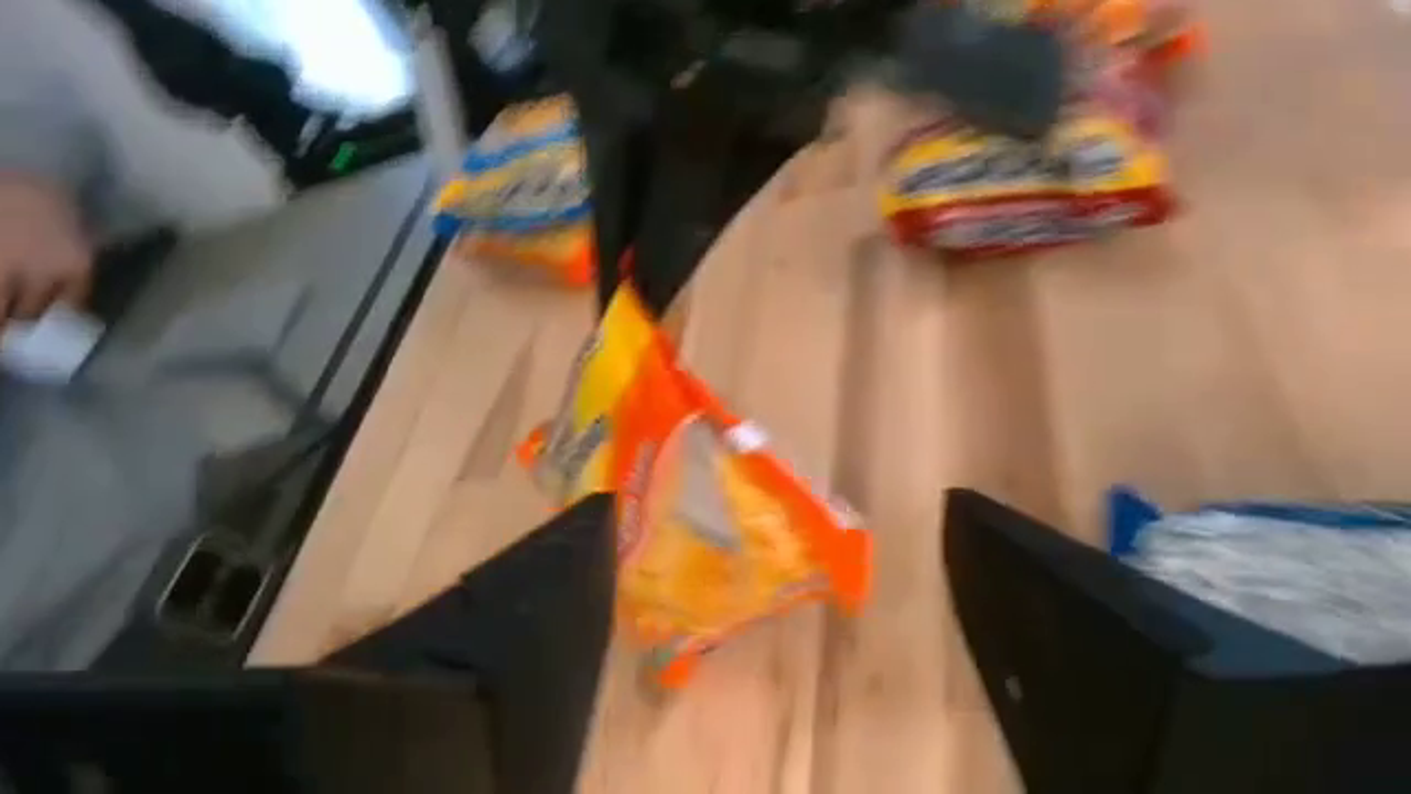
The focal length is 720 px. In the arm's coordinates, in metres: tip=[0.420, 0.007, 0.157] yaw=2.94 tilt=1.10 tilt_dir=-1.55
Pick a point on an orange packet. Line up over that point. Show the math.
Orange packet: at (695, 519)
Going straight down, the gripper lands at: (951, 762)
Error right in the picture ≈ -0.043 m
Error up in the picture ≈ 0.042 m
Picture right, in the arm's axes = (cos(yaw), sin(yaw)) = (cos(2.94), sin(2.94)) = (-0.980, 0.200)
Picture up, in the arm's axes = (-sin(yaw), cos(yaw)) = (-0.200, -0.980)
Move = error right × picture right + error up × picture up = -0.043 × (-0.980, 0.200) + 0.042 × (-0.200, -0.980) = (0.034, -0.050) m
Target = tip + move = (0.420, 0.007) + (0.034, -0.050) = (0.454, -0.043) m
Length of the move = √(0.034² + (-0.050)²) = 0.060 m
Lined up already (within 0.02 m)? 0.060 ≥ 0.02, so no
